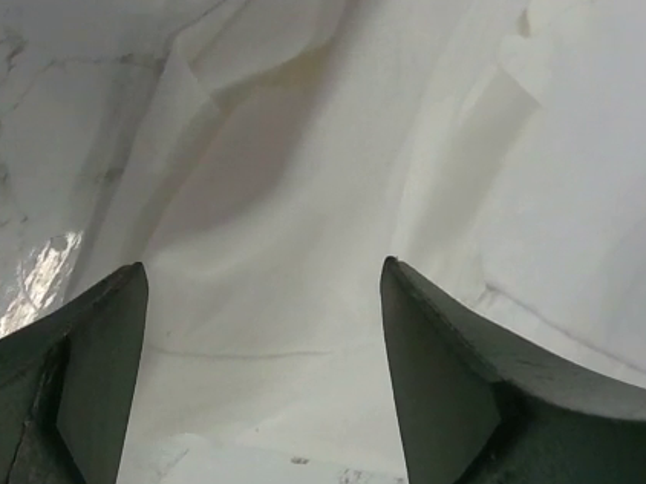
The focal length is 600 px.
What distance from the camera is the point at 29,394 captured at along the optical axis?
7.5cm

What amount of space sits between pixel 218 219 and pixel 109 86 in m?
0.052

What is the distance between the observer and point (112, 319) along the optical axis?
11.4 centimetres

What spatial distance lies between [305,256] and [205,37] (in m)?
0.079

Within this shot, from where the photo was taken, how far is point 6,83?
14.7cm

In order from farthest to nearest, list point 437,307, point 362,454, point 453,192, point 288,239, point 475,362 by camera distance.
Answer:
point 362,454, point 453,192, point 288,239, point 437,307, point 475,362

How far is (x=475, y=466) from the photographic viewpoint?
0.087 meters

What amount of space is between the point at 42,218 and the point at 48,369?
0.095m

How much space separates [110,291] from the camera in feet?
0.377

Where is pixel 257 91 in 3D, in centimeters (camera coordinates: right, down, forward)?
(-2.1, -4.8, 18.8)

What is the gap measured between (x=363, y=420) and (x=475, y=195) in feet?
0.363

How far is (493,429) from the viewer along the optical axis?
3.15 inches

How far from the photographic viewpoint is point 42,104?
153 mm

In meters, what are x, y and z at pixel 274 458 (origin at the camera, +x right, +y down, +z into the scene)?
(-0.020, 0.089, 0.251)

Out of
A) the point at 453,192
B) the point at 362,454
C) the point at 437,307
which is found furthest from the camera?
the point at 362,454

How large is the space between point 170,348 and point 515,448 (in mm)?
133

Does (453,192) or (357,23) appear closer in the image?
(357,23)

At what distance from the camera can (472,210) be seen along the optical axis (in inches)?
10.67

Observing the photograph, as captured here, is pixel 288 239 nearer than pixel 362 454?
Yes

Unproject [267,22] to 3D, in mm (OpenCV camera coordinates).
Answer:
(-17, -68, 182)

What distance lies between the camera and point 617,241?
352 mm

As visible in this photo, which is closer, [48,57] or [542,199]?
[48,57]

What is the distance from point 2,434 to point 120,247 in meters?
0.117
